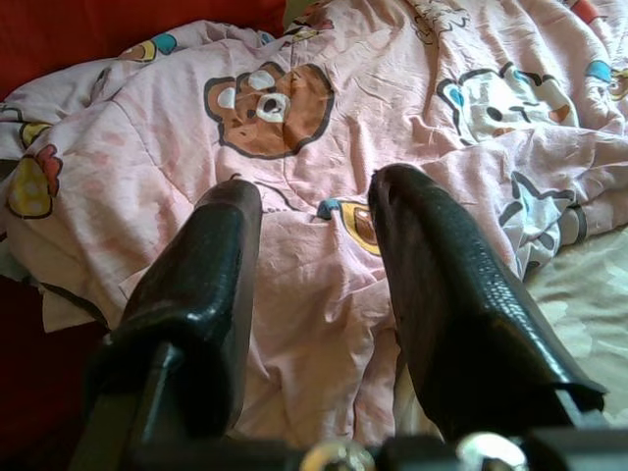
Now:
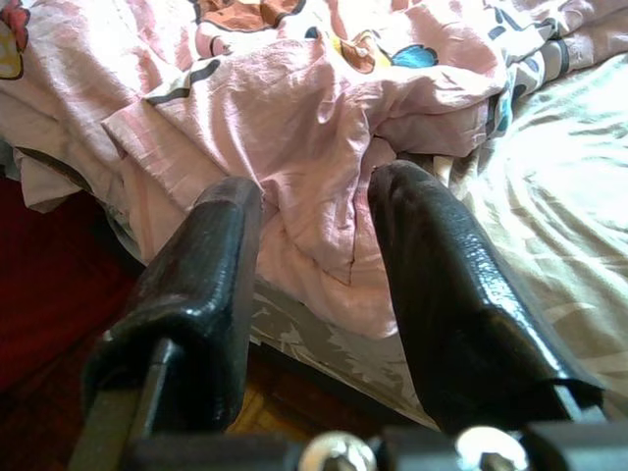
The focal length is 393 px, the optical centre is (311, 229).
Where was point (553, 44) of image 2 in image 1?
[571, 213]
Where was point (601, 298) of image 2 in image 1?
out of view
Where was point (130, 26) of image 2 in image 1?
[154, 157]
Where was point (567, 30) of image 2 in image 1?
[586, 199]
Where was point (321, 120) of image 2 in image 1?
[329, 318]
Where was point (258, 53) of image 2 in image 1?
[272, 232]
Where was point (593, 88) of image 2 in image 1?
[609, 261]
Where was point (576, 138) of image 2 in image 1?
[586, 326]
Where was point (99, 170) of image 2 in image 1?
[114, 311]
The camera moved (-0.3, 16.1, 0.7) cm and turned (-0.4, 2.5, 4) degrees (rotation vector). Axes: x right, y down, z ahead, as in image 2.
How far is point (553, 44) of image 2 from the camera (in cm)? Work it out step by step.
In image 1: (571, 213)
Lens distortion: small
Without the rotation = (571, 213) rotated by (0.4, -2.5, -4) degrees = (545, 194)
Disparity in y = 194 - 44 = 150 px
Pixels from centre = 194 - 229 = -35 px
Depth = (focal length · move down - pixels from centre · move ahead) / disparity = (393 · 16.1 - (-35) · 0.7) / 150 = (6327.3 - (-24.5)) / 150 = 6351.8 / 150 = 42.3 cm
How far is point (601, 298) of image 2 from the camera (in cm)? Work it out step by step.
In image 1: out of view, so can't triangulate
Depth ≈ 28.6 cm
